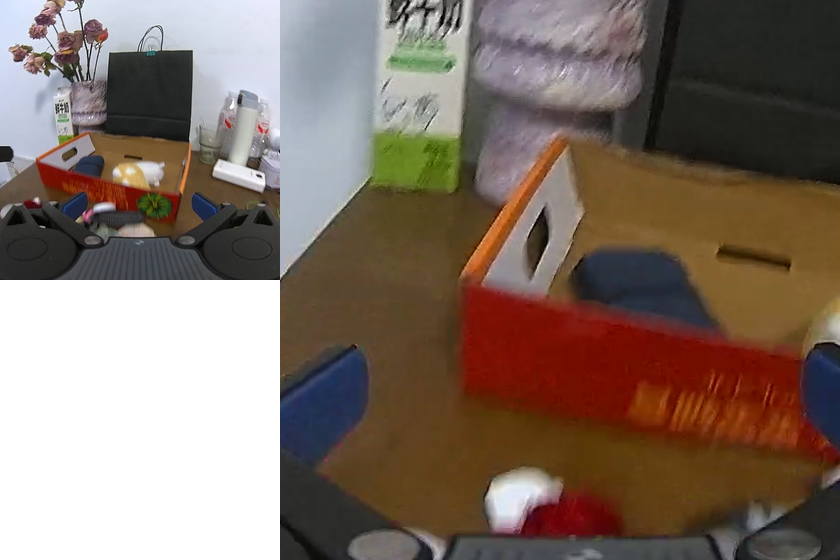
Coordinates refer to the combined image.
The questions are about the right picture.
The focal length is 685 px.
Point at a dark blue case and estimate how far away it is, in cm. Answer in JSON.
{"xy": [640, 287], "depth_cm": 40.3}
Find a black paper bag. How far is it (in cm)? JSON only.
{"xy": [830, 25], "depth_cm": 48.3}
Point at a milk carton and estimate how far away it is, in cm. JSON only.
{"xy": [424, 49], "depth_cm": 51.6}
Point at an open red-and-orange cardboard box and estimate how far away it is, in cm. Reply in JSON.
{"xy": [640, 382], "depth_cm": 31.0}
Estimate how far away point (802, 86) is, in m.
0.499
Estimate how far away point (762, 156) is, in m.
0.515
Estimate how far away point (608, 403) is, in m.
0.319
